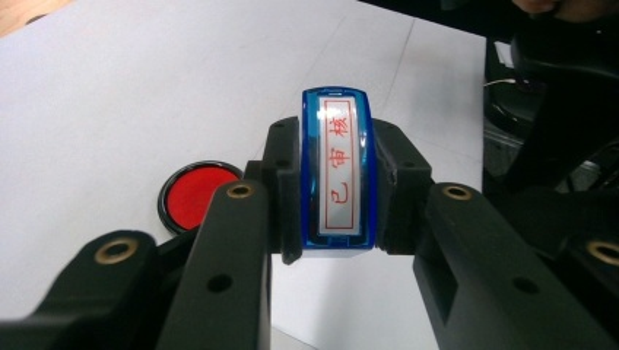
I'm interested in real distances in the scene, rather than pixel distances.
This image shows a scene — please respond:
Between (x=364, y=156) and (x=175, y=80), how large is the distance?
0.294 m

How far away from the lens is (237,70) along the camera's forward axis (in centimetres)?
34.0

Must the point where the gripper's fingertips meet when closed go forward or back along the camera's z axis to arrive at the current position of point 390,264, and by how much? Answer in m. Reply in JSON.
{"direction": "forward", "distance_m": 0.126}

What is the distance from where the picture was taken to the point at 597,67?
0.279m

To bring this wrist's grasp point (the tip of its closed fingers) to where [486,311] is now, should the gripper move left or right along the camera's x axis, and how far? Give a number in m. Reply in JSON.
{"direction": "right", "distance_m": 0.024}

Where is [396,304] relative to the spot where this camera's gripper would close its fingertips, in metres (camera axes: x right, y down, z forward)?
(0.055, 0.093, 0.109)

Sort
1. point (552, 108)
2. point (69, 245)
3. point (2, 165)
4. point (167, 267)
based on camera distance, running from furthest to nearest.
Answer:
point (552, 108) → point (2, 165) → point (69, 245) → point (167, 267)

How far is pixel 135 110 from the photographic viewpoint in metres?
0.288

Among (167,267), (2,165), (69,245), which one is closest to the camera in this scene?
(167,267)

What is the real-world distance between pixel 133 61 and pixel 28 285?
0.747 feet

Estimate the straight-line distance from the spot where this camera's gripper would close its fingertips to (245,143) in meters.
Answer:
0.186

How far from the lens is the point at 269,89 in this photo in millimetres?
329

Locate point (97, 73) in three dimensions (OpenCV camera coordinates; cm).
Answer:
(-20.9, -10.0, 30.9)

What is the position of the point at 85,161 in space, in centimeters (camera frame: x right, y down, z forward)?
(-17.8, -1.1, 25.0)

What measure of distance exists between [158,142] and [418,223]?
0.249 m

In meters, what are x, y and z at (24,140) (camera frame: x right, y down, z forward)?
(-0.230, -0.028, 0.253)

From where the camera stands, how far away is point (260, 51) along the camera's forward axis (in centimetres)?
36.5

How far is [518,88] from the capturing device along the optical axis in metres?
0.766

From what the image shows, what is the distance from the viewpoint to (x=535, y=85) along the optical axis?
769 mm

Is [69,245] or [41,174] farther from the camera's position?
[41,174]

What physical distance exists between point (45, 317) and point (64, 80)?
0.338 meters

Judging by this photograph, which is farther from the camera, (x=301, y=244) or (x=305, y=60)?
(x=305, y=60)

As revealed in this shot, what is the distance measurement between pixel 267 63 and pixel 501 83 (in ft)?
2.200

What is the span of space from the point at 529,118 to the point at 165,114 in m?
0.749

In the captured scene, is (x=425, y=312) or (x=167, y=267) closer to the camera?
(x=167, y=267)

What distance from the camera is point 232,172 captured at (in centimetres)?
24.8

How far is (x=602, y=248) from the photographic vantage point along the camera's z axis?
0.206 feet
